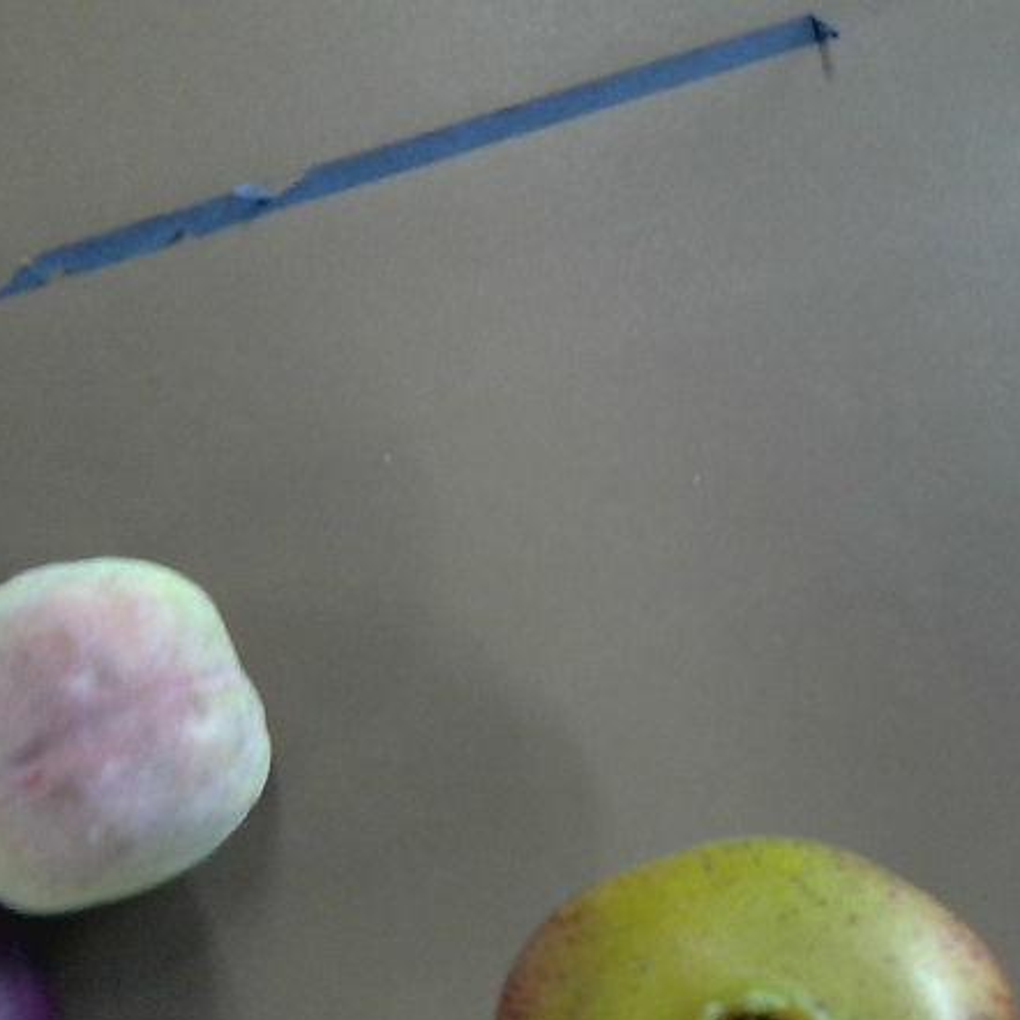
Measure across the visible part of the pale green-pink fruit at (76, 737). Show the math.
Actual size ≈ 7.5 cm
Edges: (4, 584), (147, 886)
Size in the image = √((147 − 4)² + (886 − 584)²) = 334 px
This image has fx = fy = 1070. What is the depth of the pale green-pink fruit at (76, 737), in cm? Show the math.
Depth = focal length × actual size / size in the image = 1070 × 7.5 / 334 = 24.0 cm
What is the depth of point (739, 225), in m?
0.33
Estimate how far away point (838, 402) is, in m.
0.32
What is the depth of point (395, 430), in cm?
30.9
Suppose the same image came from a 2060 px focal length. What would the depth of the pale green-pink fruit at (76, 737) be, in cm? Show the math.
Depth = focal length × actual size / size in the image = 2060 × 7.5 / 334 = 46.3 cm
